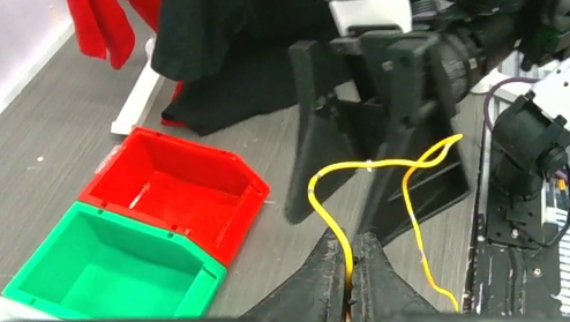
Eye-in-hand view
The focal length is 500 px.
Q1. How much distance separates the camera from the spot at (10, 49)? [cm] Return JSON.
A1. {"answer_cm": 83.5}

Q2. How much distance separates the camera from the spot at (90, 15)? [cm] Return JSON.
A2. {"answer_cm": 66.1}

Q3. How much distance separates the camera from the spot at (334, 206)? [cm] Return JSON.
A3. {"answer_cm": 65.2}

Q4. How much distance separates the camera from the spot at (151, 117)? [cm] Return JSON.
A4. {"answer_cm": 77.8}

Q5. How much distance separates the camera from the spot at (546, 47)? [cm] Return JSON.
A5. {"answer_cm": 33.9}

